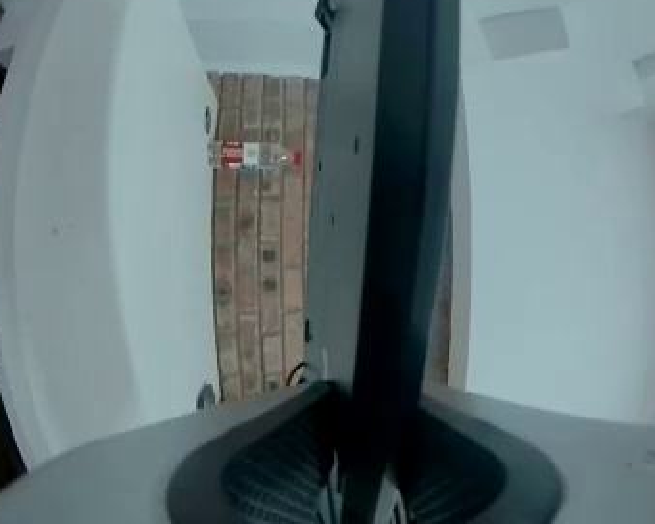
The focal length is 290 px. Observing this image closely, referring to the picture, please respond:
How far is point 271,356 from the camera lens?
0.809 meters

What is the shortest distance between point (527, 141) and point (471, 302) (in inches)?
22.02

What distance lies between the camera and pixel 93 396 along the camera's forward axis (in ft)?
0.738

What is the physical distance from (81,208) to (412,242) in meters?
0.293

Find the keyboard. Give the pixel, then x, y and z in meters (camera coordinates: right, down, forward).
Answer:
[387, 141], at (0.014, -0.028, 0.063)

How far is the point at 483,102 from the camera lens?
2.395ft

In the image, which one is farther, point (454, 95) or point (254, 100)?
point (254, 100)

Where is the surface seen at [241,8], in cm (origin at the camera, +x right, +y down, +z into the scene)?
(-21.0, -58.4, 52.4)

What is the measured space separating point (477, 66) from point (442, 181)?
0.975 m

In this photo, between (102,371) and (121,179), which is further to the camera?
(121,179)

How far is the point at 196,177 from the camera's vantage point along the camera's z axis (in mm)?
604

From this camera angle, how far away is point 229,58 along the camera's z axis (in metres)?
0.691

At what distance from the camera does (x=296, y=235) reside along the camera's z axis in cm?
80.8

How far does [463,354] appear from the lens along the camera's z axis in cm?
78.5

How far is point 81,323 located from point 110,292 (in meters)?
0.060

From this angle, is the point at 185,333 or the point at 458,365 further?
the point at 458,365

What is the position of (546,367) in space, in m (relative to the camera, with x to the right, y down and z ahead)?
(0.762, 0.384, 0.836)

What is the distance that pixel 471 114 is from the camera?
72.6 centimetres
